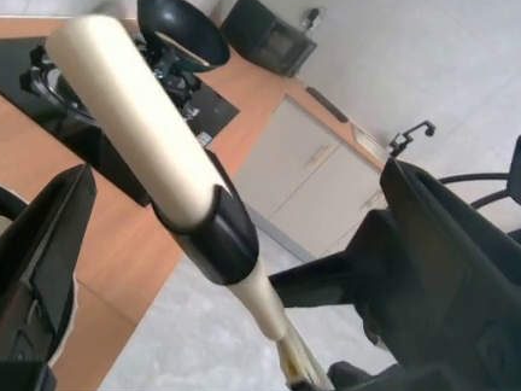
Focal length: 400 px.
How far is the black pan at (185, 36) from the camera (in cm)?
103.4
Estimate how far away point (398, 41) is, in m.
2.061
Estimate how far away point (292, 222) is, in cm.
230.3
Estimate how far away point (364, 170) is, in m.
2.053
